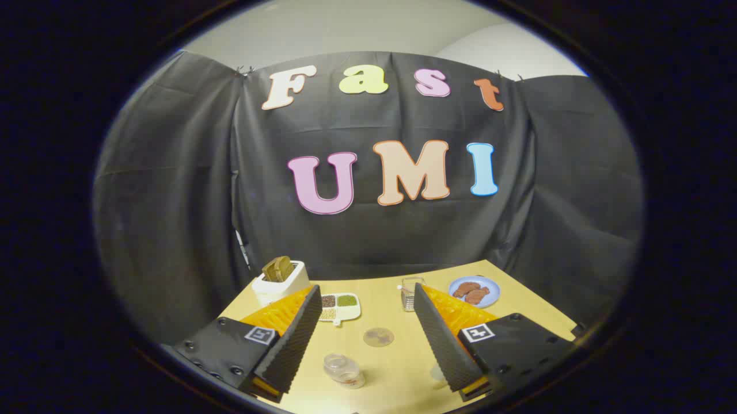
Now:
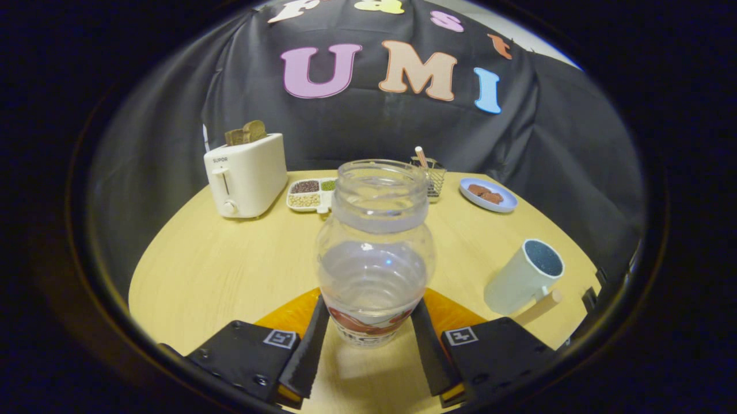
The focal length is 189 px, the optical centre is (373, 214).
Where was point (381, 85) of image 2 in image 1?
[380, 200]
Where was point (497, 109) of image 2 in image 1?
[494, 188]
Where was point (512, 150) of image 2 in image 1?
[514, 224]
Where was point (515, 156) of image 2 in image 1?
[517, 228]
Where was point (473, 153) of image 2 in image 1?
[473, 242]
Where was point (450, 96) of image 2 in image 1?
[446, 192]
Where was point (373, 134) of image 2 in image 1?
[380, 242]
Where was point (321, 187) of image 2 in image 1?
[337, 302]
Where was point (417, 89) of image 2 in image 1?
[413, 196]
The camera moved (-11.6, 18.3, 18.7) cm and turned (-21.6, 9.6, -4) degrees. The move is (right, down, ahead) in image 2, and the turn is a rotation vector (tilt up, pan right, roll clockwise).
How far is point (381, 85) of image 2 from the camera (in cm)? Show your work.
In image 1: (380, 200)
Lens distortion: too large to triangulate
Depth: about 57.9 cm
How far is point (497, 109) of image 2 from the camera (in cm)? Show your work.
In image 1: (494, 188)
Lens distortion: too large to triangulate
Depth: about 68.4 cm
